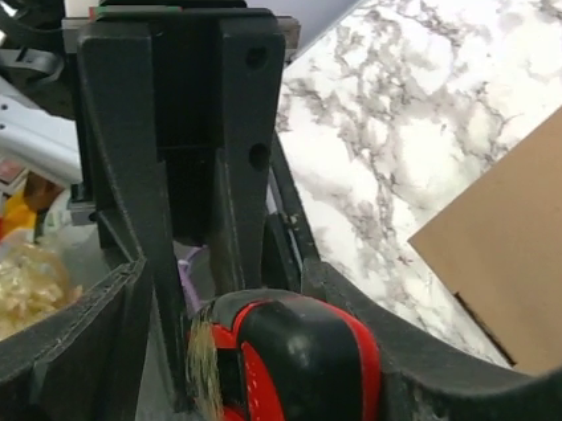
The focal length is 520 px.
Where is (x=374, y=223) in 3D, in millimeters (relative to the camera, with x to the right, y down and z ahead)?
(89, 12, 509)

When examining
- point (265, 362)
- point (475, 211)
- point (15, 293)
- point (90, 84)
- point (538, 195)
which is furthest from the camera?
point (15, 293)

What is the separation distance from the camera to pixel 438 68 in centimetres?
54.6

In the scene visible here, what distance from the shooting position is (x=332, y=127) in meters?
0.611

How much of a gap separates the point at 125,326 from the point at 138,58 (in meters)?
0.077

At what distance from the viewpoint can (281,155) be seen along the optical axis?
0.643 m

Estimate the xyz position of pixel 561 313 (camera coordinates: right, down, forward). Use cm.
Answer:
(16.3, 6.0, 31.2)

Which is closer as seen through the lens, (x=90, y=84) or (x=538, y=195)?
(x=90, y=84)

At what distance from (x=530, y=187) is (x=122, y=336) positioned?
1.041 ft

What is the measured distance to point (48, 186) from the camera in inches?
91.97

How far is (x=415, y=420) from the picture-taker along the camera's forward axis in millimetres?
64

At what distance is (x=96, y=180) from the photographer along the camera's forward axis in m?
0.185

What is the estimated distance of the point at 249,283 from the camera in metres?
0.168

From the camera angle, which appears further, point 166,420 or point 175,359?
point 166,420

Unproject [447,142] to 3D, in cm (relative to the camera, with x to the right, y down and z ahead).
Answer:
(15.5, -6.4, 49.7)

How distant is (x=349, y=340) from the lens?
7.5cm

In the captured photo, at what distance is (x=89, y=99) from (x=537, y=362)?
28.6 cm

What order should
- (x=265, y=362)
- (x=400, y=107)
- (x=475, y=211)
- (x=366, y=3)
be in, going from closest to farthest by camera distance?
(x=265, y=362)
(x=475, y=211)
(x=400, y=107)
(x=366, y=3)

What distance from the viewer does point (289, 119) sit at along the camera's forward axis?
0.668 m

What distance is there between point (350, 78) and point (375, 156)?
132 mm

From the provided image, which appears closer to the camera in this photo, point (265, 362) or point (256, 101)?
point (265, 362)

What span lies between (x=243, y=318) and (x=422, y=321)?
0.372m

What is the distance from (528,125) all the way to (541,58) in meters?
0.069
